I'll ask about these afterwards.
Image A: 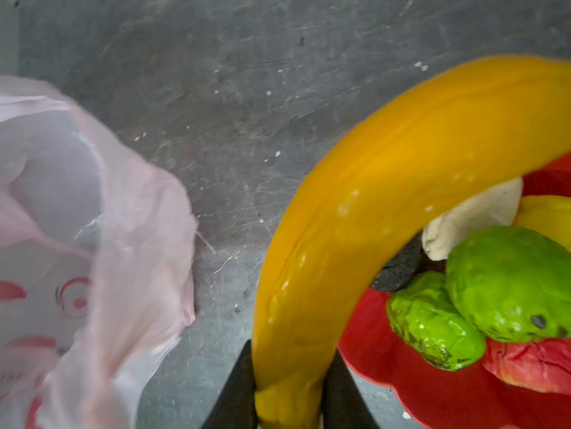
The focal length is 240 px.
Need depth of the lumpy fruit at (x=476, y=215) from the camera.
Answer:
178 millimetres
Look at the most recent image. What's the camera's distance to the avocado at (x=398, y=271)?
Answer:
204 millimetres
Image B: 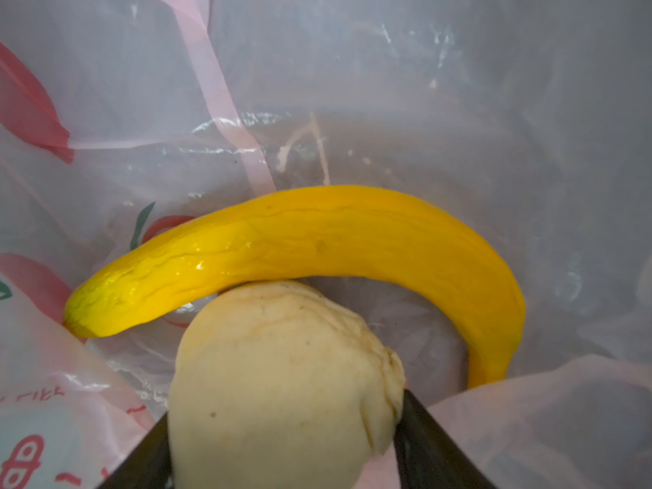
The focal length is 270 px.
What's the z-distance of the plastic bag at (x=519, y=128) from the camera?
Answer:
106 millimetres
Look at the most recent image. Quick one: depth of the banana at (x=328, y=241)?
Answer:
84 millimetres
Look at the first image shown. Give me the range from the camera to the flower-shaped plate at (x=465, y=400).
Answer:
201 millimetres
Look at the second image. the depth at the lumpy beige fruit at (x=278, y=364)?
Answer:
72 millimetres
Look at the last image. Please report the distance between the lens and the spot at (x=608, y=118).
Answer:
107 millimetres
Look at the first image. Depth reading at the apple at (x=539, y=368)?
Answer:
161 millimetres
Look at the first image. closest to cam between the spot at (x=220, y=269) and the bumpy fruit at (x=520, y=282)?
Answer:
the bumpy fruit at (x=520, y=282)
